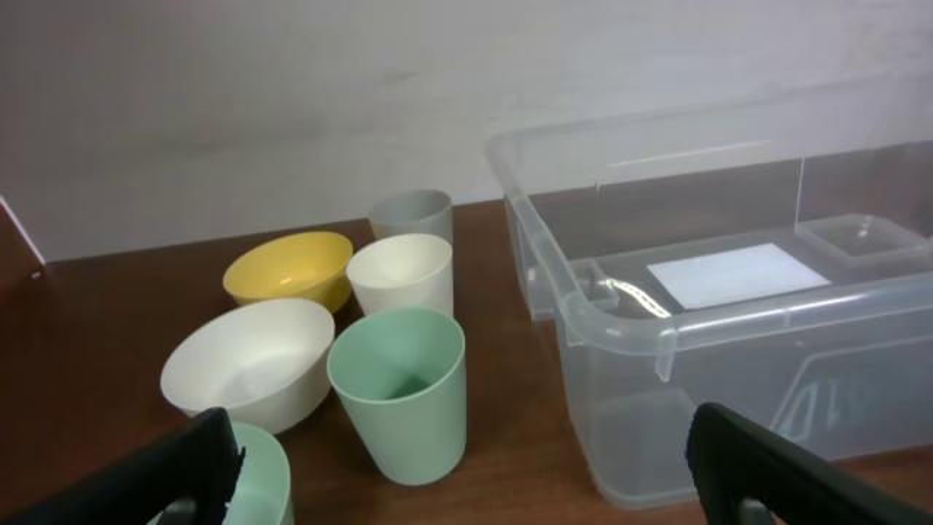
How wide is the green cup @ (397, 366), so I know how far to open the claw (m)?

0.063m

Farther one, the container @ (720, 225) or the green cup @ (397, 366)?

the container

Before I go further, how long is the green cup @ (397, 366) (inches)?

3.9in

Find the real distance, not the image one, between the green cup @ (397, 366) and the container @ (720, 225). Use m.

0.341m

